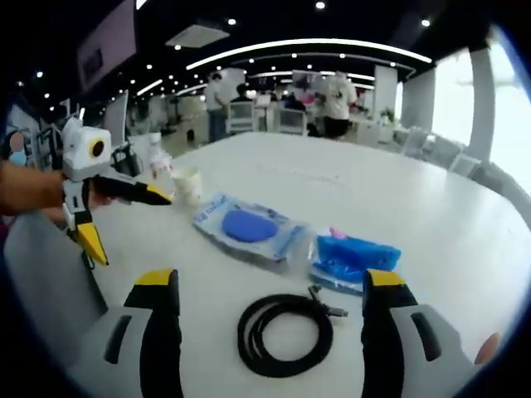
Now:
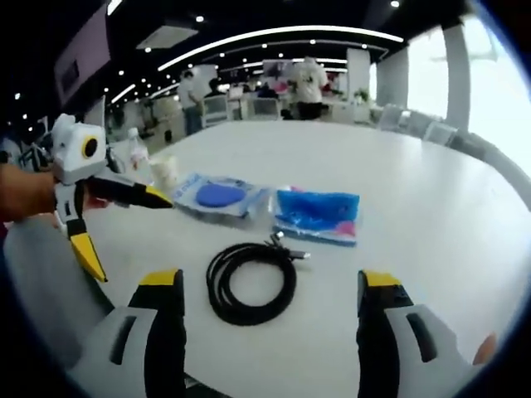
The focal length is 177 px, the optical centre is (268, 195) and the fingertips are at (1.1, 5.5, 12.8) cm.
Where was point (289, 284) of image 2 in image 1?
[325, 341]
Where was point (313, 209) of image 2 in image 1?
[351, 258]
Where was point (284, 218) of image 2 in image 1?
[323, 267]
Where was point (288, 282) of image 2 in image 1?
[324, 338]
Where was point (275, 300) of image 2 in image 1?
[309, 356]
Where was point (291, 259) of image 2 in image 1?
[328, 315]
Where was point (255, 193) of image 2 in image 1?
[289, 230]
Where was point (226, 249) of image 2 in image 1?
[260, 299]
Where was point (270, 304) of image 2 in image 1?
[303, 359]
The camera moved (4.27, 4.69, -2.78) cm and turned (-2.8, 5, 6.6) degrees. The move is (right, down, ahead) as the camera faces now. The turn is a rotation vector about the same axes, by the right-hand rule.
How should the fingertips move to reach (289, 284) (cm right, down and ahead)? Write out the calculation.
In image 1: (325, 341)
Lens distortion: too large to triangulate
Estimated depth ≈ 17.6 cm
Right of the camera ≈ 2.2 cm
Down from the camera ≈ 9.9 cm
Offset = (right, down, depth) - fingertips = (2.2, 9.9, 17.6) - (1.1, 5.5, 12.8) = (1.1, 4.4, 4.8) cm
Is that point where the fingertips would close? no
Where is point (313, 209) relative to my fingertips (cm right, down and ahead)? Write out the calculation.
In image 1: (351, 258)
Lens distortion: too large to triangulate
Estimated depth ≈ 26.6 cm
Right of the camera = (x - centre x) · depth / focal length = (313 - 268) · 26.6 / 177 = 6.8 cm
Down from the camera = (y - centre y) · depth / focal length = (209 - 195) · 26.6 / 177 = 2.1 cm
Offset = (right, down, depth) - fingertips = (6.8, 2.1, 26.6) - (1.1, 5.5, 12.8) = (5.7, -3.4, 13.8) cm
Is that point where the fingertips would close? no
